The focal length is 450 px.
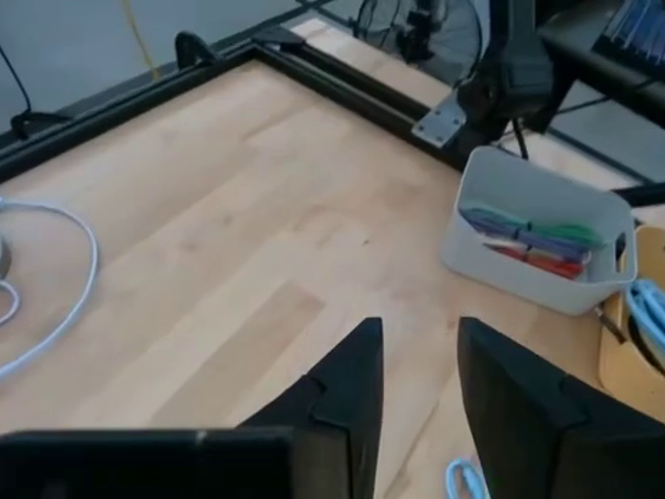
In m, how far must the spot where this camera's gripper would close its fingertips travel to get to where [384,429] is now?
0.306

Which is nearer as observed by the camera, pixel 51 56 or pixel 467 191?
pixel 467 191

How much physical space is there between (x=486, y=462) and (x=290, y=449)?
0.205 ft

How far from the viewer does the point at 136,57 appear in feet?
7.224

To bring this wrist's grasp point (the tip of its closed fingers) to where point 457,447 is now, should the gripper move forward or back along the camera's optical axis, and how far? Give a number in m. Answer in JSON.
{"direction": "forward", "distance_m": 0.270}

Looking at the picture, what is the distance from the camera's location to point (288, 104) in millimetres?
652

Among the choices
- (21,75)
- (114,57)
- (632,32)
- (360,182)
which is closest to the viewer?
(360,182)

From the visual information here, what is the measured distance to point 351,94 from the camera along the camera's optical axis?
662 millimetres

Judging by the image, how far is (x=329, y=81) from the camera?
0.674 m

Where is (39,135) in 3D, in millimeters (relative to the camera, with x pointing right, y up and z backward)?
(-325, 128, -532)

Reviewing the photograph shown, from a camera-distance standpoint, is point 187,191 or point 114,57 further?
point 114,57

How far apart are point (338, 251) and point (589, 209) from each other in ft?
0.988

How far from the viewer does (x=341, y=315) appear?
1.467 ft

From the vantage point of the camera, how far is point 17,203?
48.1 centimetres

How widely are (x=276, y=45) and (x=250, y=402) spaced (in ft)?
1.817

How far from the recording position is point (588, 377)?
1.417ft

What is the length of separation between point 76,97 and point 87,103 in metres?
0.058

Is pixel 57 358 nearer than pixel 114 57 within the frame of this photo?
Yes

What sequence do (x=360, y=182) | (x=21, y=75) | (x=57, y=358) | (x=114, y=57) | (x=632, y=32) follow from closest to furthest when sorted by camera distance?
(x=57, y=358), (x=360, y=182), (x=632, y=32), (x=21, y=75), (x=114, y=57)

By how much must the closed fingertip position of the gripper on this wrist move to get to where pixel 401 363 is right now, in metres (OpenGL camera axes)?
(0.045, -0.088, -0.313)

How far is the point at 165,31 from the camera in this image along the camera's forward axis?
2343mm

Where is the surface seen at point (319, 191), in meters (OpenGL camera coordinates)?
(-0.015, 0.070, -0.552)

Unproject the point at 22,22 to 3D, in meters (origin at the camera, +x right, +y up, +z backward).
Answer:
(-1.435, 1.057, -2.235)

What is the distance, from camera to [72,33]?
224.5cm

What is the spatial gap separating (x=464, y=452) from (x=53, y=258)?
421 millimetres

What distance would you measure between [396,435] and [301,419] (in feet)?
1.151

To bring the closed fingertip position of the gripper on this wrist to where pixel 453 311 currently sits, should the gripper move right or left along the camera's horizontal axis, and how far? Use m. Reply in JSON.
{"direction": "right", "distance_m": 0.108}
